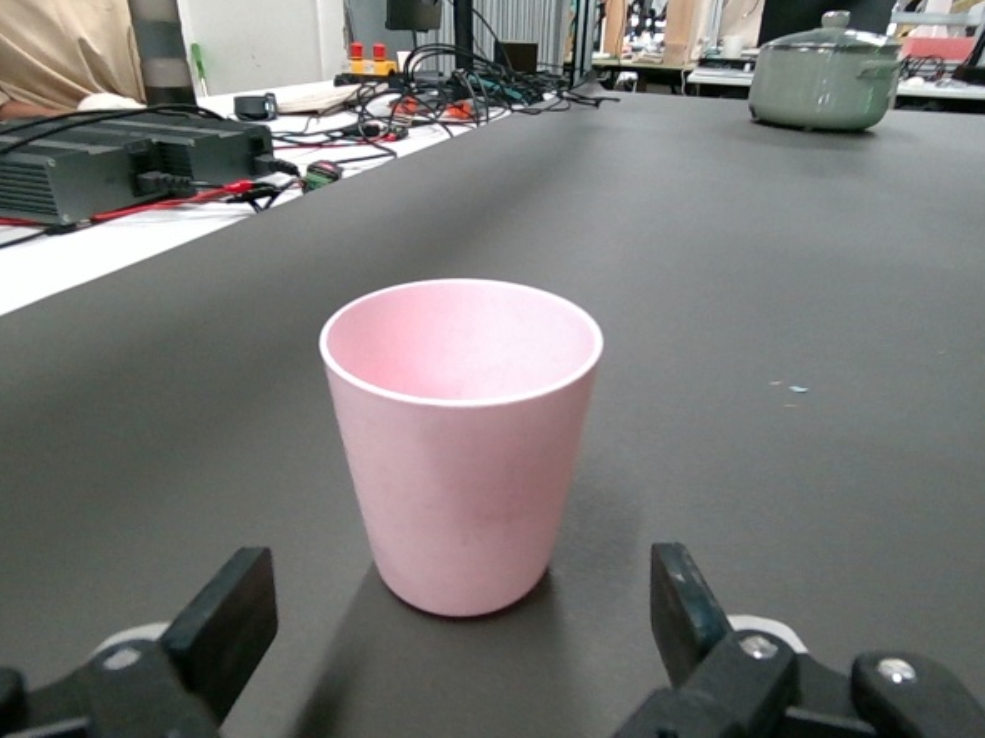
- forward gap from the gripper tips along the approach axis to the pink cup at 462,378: 53 millimeters.
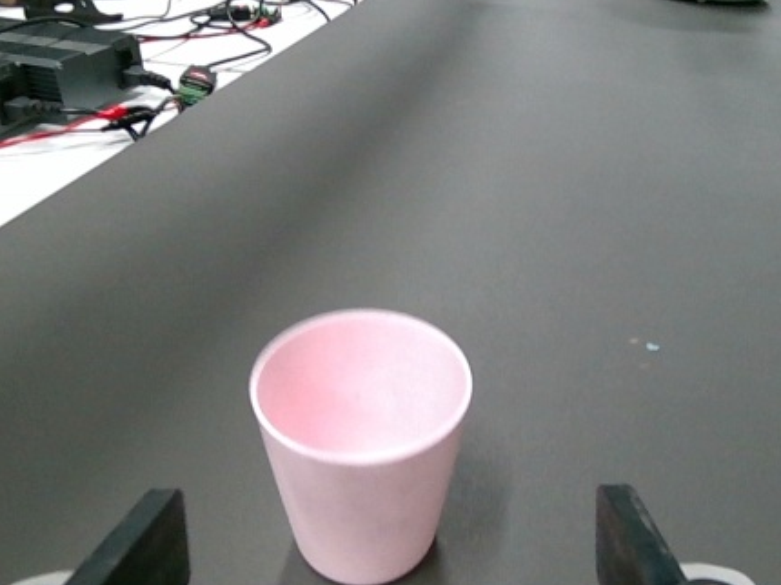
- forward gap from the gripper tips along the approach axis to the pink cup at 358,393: 119 millimeters.
